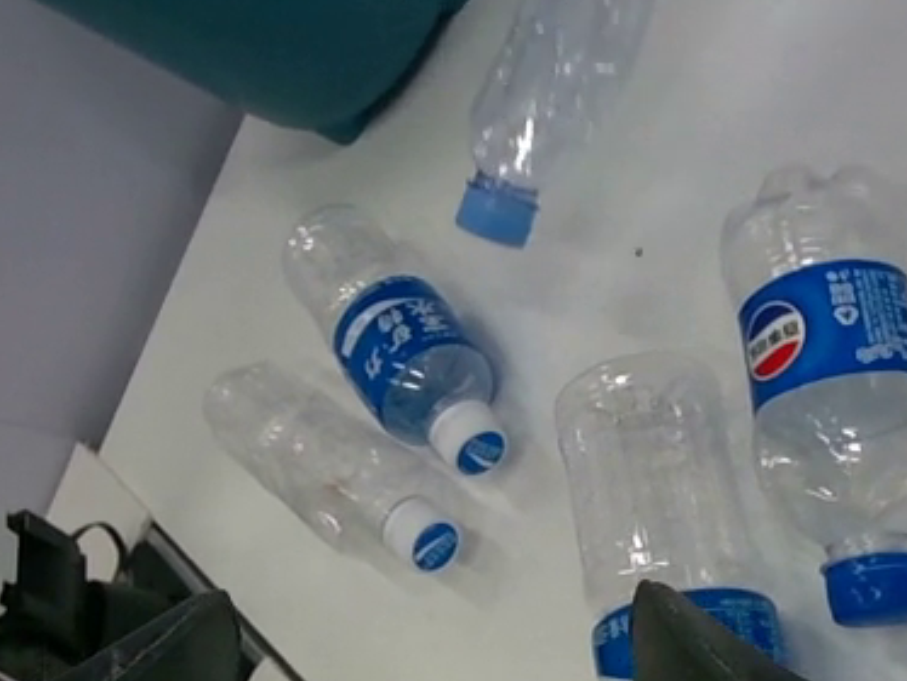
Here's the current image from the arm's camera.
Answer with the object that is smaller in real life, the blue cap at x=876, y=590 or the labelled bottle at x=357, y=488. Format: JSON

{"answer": "blue cap"}

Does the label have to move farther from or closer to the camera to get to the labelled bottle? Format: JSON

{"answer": "farther"}

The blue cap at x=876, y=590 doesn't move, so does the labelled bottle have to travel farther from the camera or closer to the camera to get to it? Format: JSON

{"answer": "closer"}

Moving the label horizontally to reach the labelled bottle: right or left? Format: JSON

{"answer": "left"}

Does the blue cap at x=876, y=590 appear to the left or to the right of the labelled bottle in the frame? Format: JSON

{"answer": "right"}

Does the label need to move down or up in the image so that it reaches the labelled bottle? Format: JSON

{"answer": "down"}

